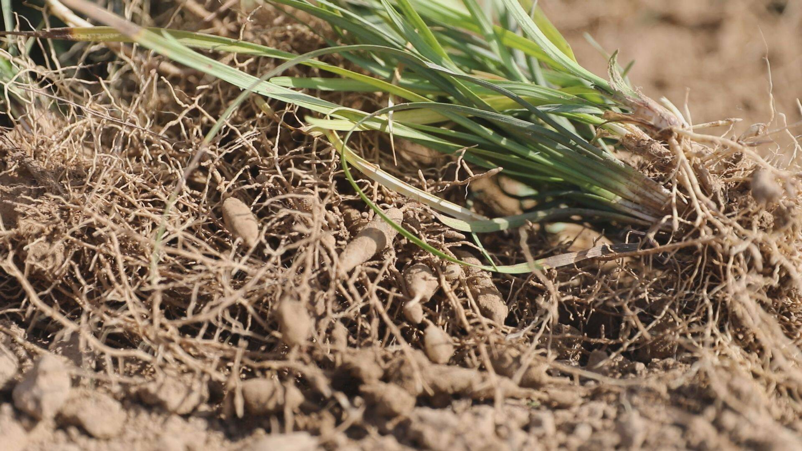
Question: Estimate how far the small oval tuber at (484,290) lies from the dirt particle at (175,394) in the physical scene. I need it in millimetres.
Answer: I'd say 78 mm.

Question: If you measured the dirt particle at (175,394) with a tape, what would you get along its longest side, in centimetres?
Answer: Estimated 1.5 cm.

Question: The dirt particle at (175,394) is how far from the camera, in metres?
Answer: It's 0.171 m away.

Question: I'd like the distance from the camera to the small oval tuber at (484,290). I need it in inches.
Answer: 7.8 in from the camera.

